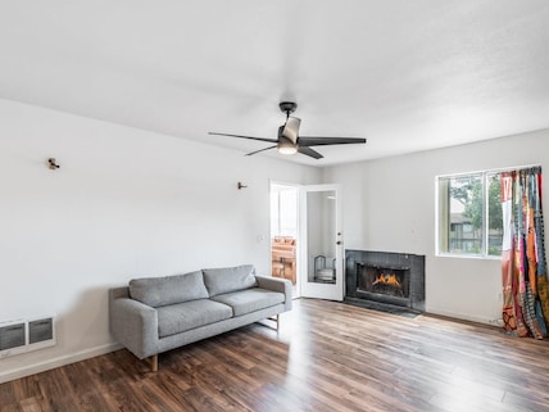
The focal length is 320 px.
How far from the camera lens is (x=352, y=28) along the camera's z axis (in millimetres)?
1828

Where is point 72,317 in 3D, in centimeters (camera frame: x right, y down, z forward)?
(-198, 112, 325)

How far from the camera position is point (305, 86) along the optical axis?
2.57 meters

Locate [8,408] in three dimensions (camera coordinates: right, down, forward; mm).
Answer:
(-1963, 1518, 2438)

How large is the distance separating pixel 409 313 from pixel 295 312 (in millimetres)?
1683

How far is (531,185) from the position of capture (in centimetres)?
355

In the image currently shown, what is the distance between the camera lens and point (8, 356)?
2887mm

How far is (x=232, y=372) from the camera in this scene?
287 centimetres

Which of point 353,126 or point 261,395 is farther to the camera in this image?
point 353,126

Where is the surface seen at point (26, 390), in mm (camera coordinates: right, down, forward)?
(-2028, 1534, 2701)

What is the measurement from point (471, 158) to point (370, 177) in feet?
5.15

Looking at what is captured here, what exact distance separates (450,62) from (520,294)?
2.97 metres

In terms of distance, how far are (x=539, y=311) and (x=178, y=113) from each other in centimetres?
452

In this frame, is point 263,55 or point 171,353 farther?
point 171,353

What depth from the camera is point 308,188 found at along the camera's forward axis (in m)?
5.62

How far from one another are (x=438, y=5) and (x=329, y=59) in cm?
71

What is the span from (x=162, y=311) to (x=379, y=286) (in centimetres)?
345

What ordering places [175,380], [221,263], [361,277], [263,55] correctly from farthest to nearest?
[361,277]
[221,263]
[175,380]
[263,55]

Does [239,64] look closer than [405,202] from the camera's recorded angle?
Yes

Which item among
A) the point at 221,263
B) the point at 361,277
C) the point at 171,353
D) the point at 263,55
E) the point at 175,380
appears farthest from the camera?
the point at 361,277

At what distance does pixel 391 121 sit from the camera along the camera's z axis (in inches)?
132

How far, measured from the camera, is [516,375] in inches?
101

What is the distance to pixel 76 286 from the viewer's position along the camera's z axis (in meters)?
3.29
